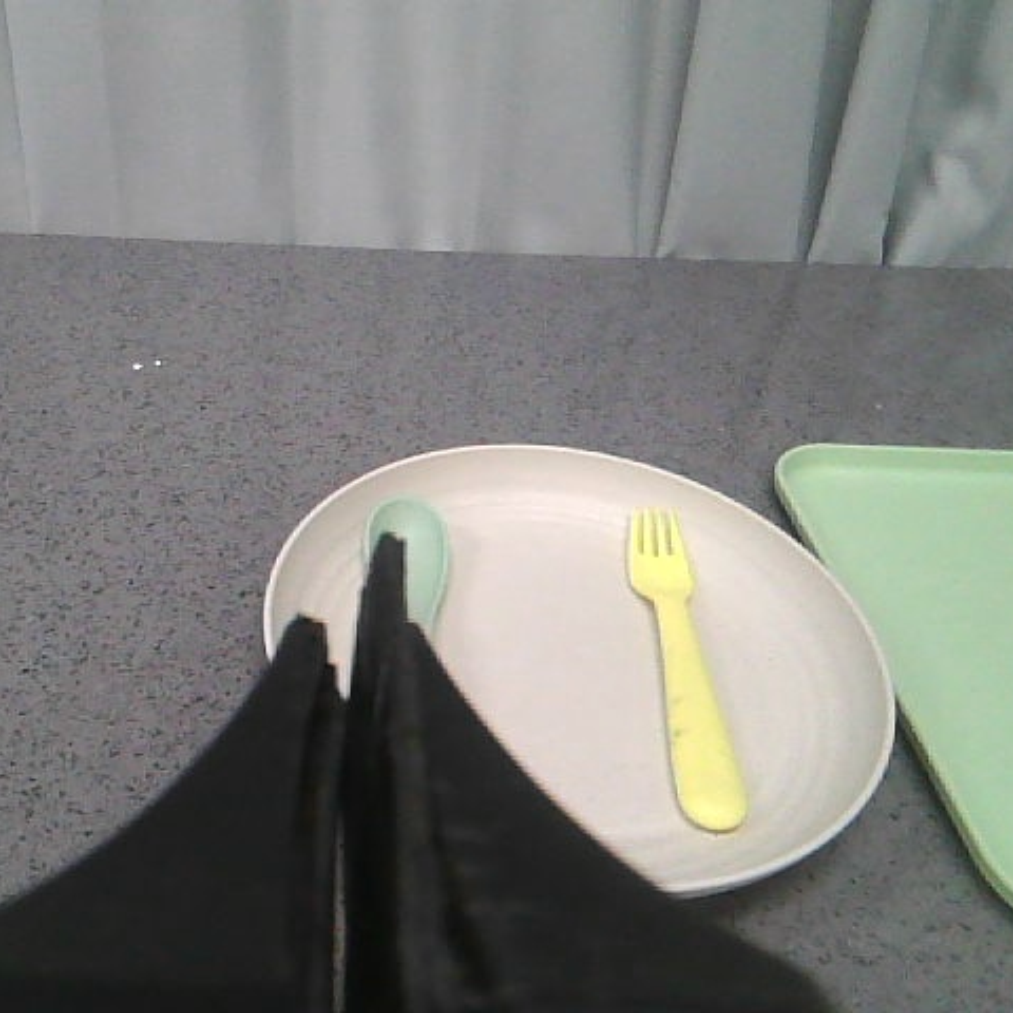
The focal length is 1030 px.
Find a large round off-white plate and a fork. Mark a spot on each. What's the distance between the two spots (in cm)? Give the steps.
Large round off-white plate: pixel (543, 638), depth ≈ 41.1 cm
Fork: pixel (708, 779), depth ≈ 34.6 cm
Offset across the image ≈ 5.6 cm
Depth offset = 41.1 - 34.6 = 6.5 cm
Straight-line distance = sqrt(offset across the image^2 + depth offset^2) = sqrt(5.6^2 + 6.5^2) = 8.6 cm
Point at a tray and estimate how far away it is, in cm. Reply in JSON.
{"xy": [923, 528], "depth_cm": 47.8}
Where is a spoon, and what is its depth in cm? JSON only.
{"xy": [408, 518], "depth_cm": 43.9}
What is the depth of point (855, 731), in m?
0.36
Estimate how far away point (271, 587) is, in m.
0.38
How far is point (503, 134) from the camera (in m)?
0.69
